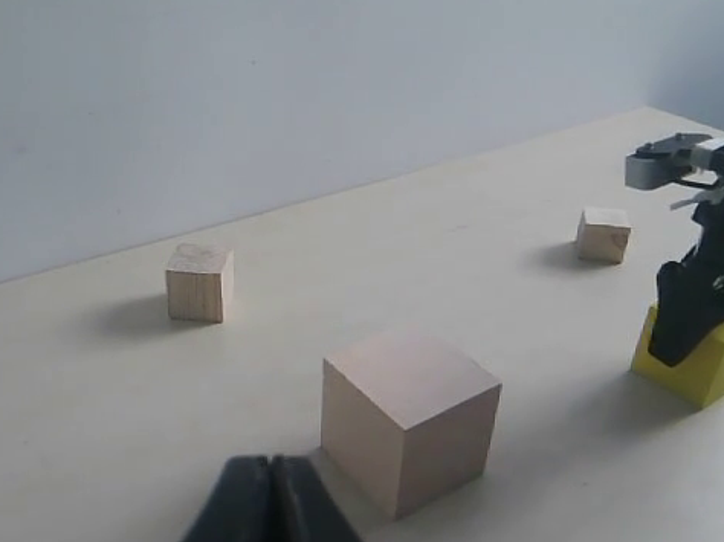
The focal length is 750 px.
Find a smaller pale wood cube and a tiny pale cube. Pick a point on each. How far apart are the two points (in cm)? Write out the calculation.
Smaller pale wood cube: pixel (199, 283), depth ≈ 63.8 cm
Tiny pale cube: pixel (604, 234), depth ≈ 72.4 cm
Difference in the image plane ≈ 38.3 cm
Depth difference = 72.4 - 63.8 = 8.6 cm
Total distance = √(difference in the image plane² + depth difference²) = √(38.3² + 8.6²) = 39.3 cm
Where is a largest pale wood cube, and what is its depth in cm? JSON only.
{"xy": [410, 420], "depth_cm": 43.4}
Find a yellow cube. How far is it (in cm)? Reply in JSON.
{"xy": [707, 358], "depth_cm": 53.7}
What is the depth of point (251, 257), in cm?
75.4
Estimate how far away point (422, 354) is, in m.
0.486
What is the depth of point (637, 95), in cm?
106.3
